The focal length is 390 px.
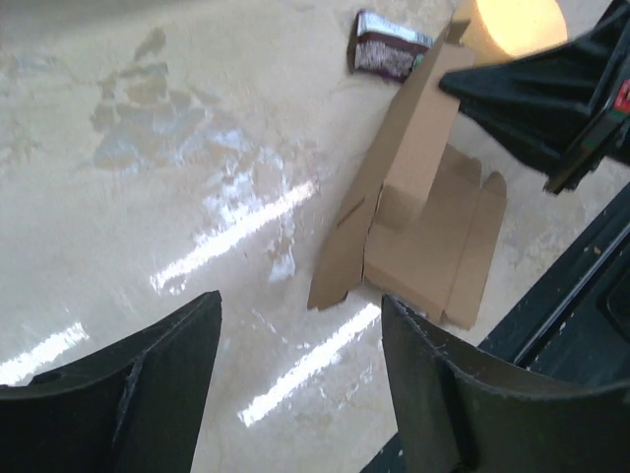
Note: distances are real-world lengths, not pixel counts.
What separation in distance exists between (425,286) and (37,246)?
0.862 ft

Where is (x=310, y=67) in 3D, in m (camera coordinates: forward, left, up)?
(0.314, 0.009, 0.141)

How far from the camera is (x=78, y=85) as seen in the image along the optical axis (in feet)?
0.830

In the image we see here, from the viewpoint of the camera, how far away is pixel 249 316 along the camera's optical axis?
0.254 metres

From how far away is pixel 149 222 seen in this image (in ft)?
0.813

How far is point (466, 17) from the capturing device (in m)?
0.354

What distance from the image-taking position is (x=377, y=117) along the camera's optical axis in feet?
1.063

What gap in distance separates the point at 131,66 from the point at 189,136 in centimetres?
6.4

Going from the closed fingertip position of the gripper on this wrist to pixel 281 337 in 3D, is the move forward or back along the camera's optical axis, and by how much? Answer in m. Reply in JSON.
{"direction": "forward", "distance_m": 0.109}

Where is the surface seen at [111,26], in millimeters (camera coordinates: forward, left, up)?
(270, 149, 152)

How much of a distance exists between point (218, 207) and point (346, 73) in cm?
16.2

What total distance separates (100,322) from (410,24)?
14.16 inches

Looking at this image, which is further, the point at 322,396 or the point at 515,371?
the point at 322,396

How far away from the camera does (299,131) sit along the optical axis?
0.977 feet

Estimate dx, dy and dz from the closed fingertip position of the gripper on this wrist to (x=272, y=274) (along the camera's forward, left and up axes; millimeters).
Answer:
(117, 26, 1)

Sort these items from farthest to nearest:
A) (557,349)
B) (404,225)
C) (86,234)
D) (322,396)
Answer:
(557,349) → (322,396) → (86,234) → (404,225)

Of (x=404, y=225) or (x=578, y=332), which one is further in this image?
(x=578, y=332)

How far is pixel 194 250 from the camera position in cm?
25.3

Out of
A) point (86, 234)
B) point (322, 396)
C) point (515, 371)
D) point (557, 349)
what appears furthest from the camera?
point (557, 349)

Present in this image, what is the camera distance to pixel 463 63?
0.778ft

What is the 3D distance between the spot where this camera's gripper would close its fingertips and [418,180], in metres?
0.097

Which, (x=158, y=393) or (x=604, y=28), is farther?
(x=604, y=28)

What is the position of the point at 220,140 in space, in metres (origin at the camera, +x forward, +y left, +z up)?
(0.276, 0.073, 0.071)

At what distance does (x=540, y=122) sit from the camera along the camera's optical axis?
210mm

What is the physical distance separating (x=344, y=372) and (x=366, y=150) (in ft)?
0.568

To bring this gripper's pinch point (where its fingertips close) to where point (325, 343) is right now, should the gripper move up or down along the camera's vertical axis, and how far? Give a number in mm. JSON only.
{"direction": "down", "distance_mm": 47}

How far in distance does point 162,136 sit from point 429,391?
24.5 cm
